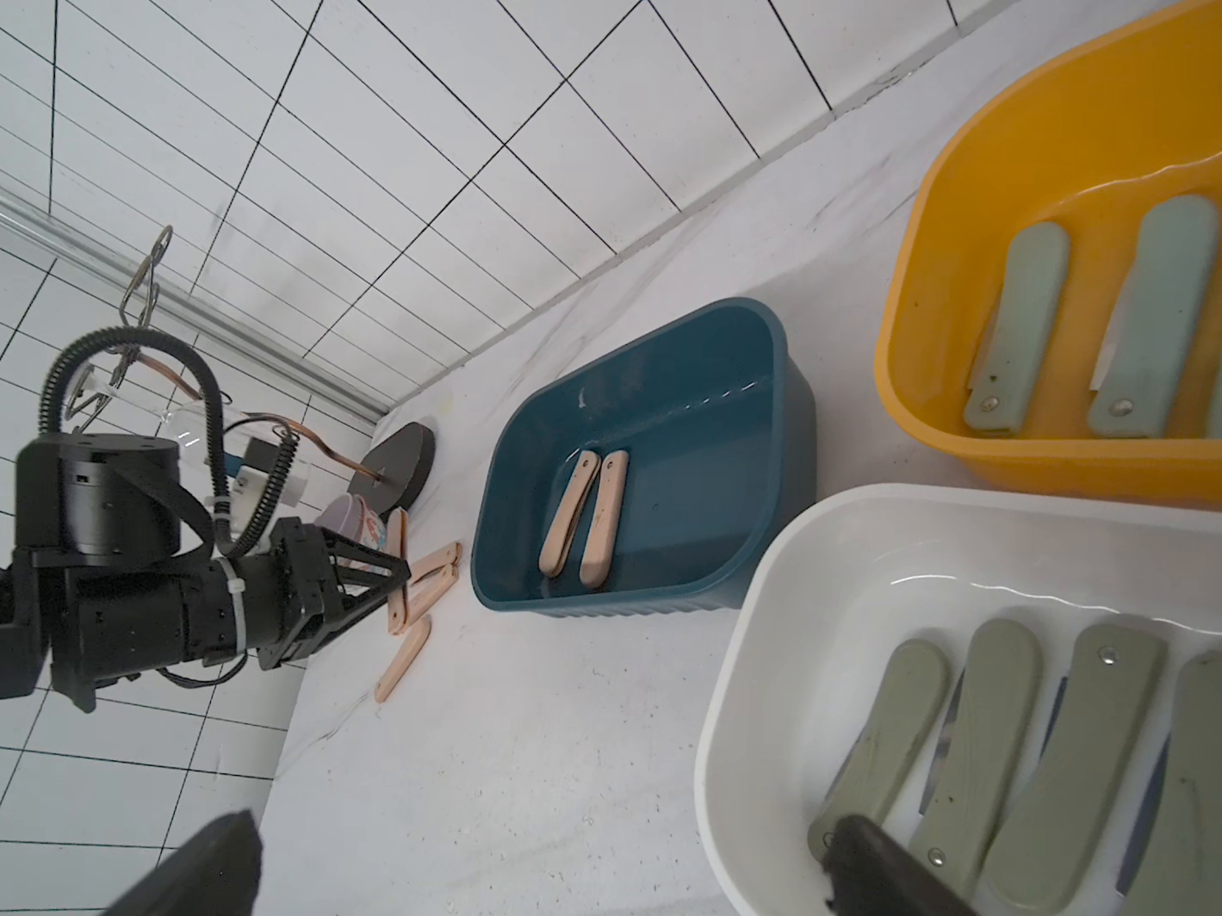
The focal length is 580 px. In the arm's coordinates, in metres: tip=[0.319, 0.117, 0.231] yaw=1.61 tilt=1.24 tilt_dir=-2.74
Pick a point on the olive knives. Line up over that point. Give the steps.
Olive knives: at (1078, 768)
Spot straight below the gripper: (957, 914)
Offset right in the picture ≈ 0.055 m
Offset up in the picture ≈ 0.038 m
Picture right, in the arm's axes = (cos(yaw), sin(yaw)) = (cos(1.61), sin(1.61)) = (-0.039, 0.999)
Picture up, in the arm's axes = (-sin(yaw), cos(yaw)) = (-0.999, -0.039)
Move = offset right × picture right + offset up × picture up = 0.055 × (-0.039, 0.999) + 0.038 × (-0.999, -0.039) = (-0.040, 0.053) m
Goal = tip + move = (0.319, 0.117) + (-0.040, 0.053) = (0.279, 0.170) m
Distance to move = √((-0.040)² + 0.053²) = 0.066 m
Lined up already (within 0.02 m)? 0.066 ≥ 0.02, so no
